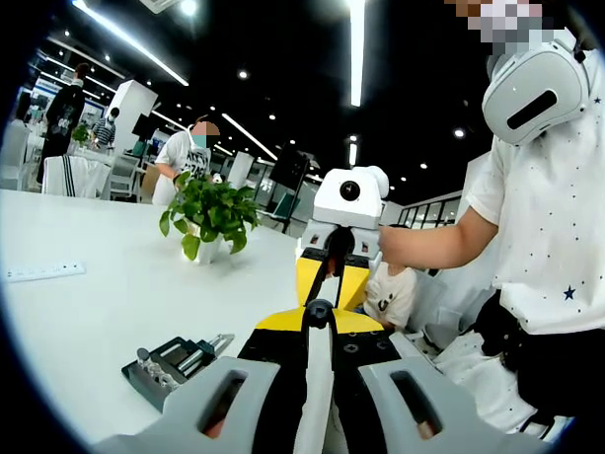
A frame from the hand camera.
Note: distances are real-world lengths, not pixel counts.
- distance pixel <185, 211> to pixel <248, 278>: 31.5 centimeters.
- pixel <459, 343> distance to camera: 18.7 centimeters.
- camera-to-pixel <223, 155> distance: 531.9 centimeters.
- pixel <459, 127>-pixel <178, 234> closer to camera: Pixel <178, 234>.
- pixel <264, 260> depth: 97.3 centimeters.
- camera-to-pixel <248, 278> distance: 70.1 centimeters.
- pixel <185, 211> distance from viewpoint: 59.4 centimeters.
